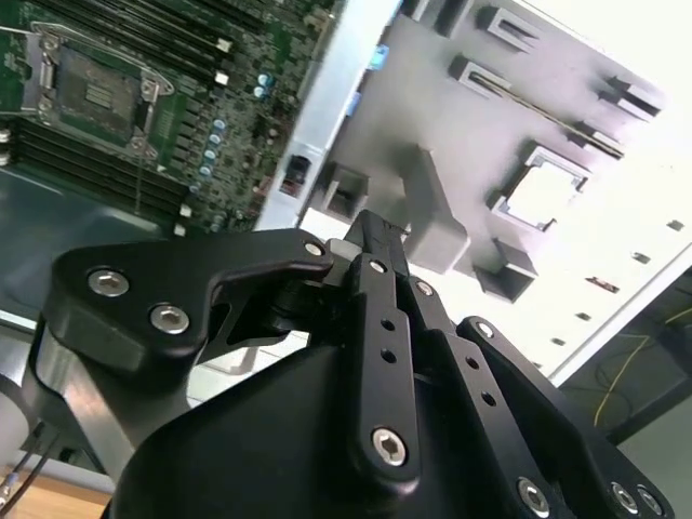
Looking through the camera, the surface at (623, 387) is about 1.636 meters away.
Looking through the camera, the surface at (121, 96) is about 0.322 meters away.
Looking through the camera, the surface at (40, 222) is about 0.333 meters away.
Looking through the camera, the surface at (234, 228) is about 0.384 meters away.
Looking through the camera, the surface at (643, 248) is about 0.396 meters away.
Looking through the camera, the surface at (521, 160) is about 0.350 meters away.
